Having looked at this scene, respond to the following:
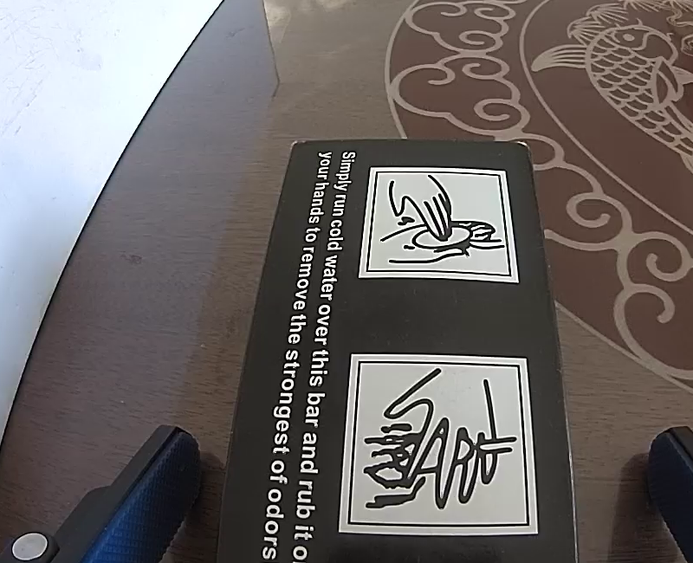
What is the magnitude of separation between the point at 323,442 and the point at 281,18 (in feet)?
0.72

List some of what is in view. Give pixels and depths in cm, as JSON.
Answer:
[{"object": "black box", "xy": [404, 373], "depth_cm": 8.8}]

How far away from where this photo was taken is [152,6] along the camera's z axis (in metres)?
0.19

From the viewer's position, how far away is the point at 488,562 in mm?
69

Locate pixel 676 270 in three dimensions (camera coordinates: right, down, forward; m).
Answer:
(0.094, -0.003, 0.131)

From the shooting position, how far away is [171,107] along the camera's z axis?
0.20 metres

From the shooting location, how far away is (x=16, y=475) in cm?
12.0

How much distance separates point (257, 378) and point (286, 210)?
3.9 cm

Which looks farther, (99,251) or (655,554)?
(99,251)

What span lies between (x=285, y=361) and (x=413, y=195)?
45mm

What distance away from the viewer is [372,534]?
0.07 meters

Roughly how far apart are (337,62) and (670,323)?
0.16 metres

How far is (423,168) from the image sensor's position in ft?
0.38

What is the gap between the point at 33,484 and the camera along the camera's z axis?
11.9 centimetres

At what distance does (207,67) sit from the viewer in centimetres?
21.8

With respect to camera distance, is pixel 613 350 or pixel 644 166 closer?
pixel 613 350

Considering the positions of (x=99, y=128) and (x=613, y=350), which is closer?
(x=613, y=350)

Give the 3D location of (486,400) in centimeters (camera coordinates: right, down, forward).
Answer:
(2.3, 2.0, 8.4)
